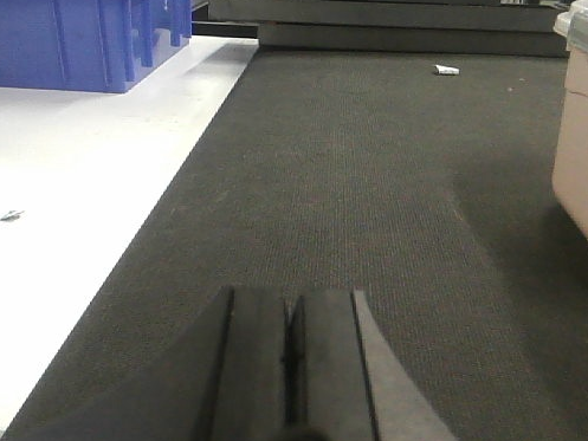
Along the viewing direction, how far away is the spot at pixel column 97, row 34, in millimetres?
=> 785 mm, roughly.
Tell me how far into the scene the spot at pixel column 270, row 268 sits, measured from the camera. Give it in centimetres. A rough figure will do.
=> Somewhere near 39 cm.
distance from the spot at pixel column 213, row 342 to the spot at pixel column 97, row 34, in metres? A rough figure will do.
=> Estimated: 0.79 m.
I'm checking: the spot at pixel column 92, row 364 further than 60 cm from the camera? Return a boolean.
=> False
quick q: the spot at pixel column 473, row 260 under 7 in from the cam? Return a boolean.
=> False
